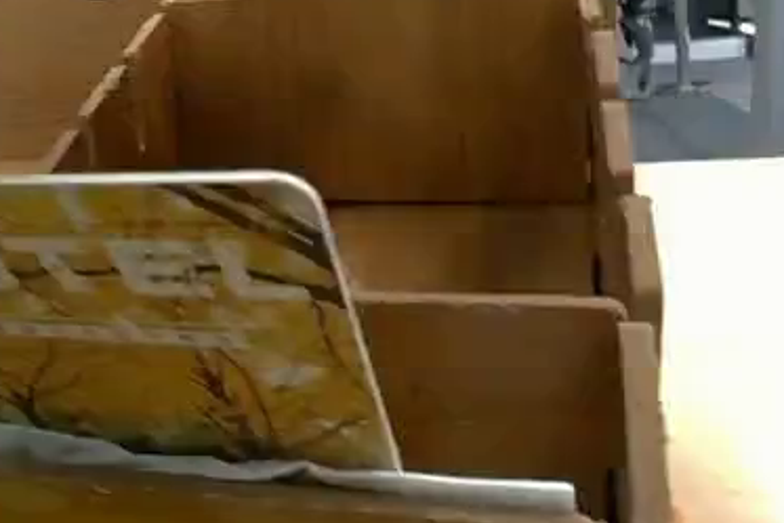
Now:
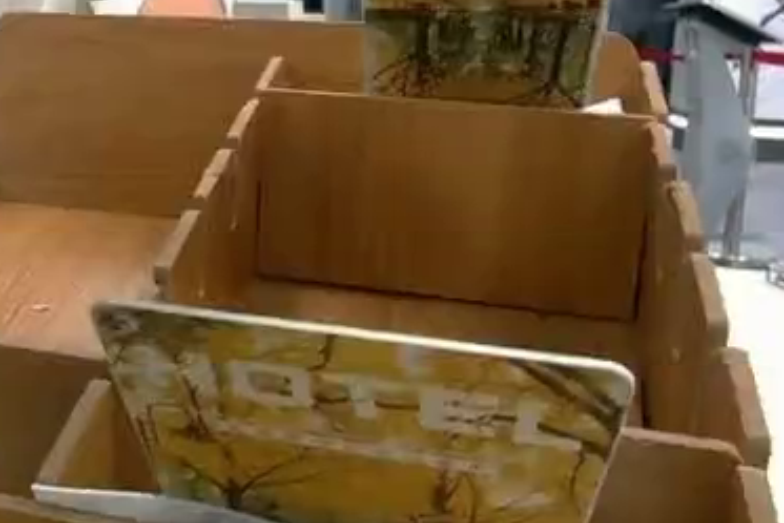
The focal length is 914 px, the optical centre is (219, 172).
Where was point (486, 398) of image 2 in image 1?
[174, 243]
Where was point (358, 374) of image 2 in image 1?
[34, 236]
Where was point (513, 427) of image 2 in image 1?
[224, 279]
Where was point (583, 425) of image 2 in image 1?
[293, 264]
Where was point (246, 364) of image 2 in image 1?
out of view
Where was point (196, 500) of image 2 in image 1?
out of view
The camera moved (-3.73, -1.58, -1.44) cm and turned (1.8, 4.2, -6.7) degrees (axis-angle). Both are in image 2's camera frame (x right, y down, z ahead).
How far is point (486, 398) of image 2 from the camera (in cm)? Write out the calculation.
Same point in image 1: (174, 243)
Lens distortion: small
Corrected for the turn = (174, 243) rotated by (-1.8, -4.2, 6.7) degrees = (97, 263)
Disparity in x = 97 − 486 = -389 px
Pixels from centre = 97 − 219 = -122 px
Depth = (focal length × move right − pixels from centre × move ahead) / disparity = (914 × (-3.73) − (-122) × (-1.44)) / (-389) = (-3409.22 − 175.68) / (-389) = -3584.9 / (-389) = 9.2 cm
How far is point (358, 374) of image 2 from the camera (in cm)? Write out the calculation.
Same point in image 1: (34, 236)
Lens distortion: small
Corrected for the turn = (34, 236) rotated by (-1.8, -4.2, 6.7) degrees = (-45, 240)
Disparity in x = -45 − 358 = -403 px
Pixels from centre = -45 − 219 = -264 px
Depth = (focal length × move right − pixels from centre × move ahead) / disparity = (914 × (-3.73) − (-264) × (-1.44)) / (-403) = (-3409.22 − 380.16) / (-403) = -3789.38 / (-403) = 9.4 cm
